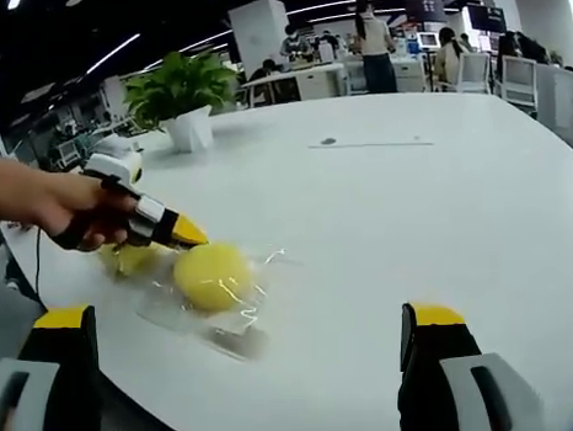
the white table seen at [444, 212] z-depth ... 30.5 cm
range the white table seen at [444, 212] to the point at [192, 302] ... 33.3 cm
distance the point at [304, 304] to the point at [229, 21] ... 654.2 cm
